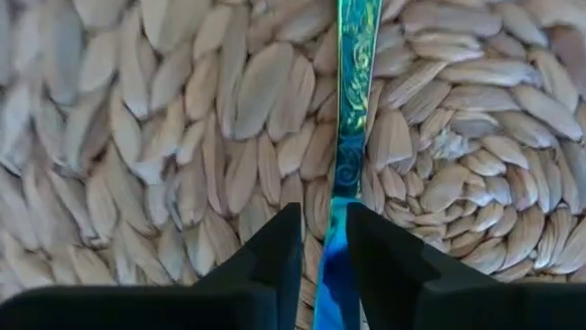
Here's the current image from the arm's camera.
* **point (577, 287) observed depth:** 3.5 centimeters
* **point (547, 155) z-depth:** 12.1 centimeters
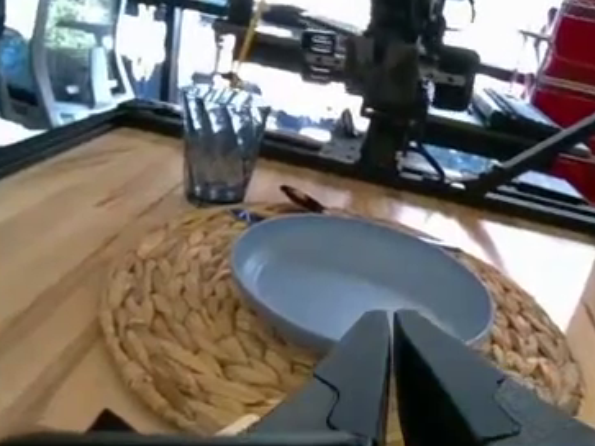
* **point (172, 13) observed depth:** 328.7 centimeters
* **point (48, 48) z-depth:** 243.0 centimeters
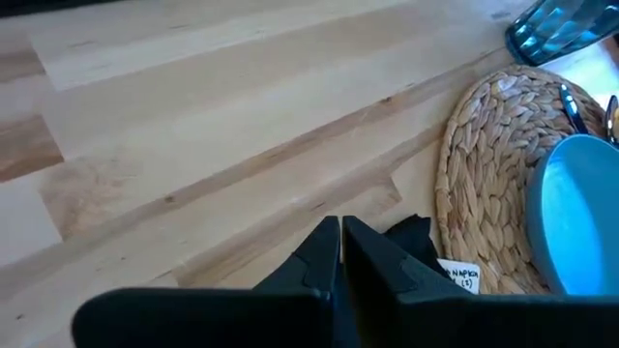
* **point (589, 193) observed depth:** 33.6 centimeters
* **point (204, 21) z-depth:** 23.3 centimeters
